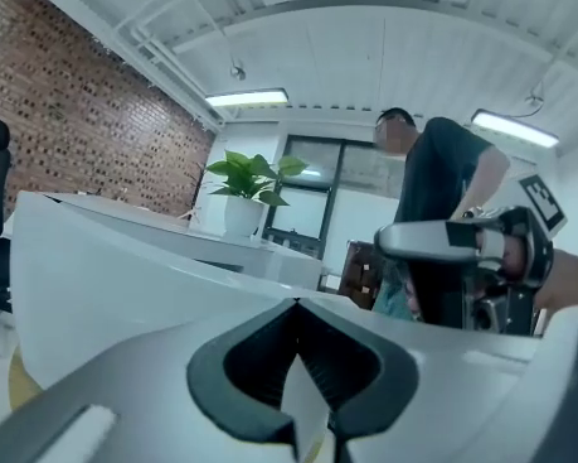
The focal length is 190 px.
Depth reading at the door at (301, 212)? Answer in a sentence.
The z-distance from the camera to the door at (301, 212) is 2.99m.
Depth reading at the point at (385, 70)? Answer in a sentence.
The z-distance from the camera to the point at (385, 70) is 1.51m.
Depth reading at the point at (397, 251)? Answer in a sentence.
The z-distance from the camera to the point at (397, 251) is 0.14m.
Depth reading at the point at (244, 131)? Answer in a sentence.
The z-distance from the camera to the point at (244, 131) is 3.10m.
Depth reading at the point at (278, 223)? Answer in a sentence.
The z-distance from the camera to the point at (278, 223) is 3.10m.
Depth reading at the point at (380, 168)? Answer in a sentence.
The z-distance from the camera to the point at (380, 168) is 2.64m.
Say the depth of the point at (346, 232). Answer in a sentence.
The estimated depth of the point at (346, 232) from the camera is 2.75m.
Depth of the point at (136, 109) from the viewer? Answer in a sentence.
From the viewpoint of this photo, the point at (136, 109) is 1.85m away.
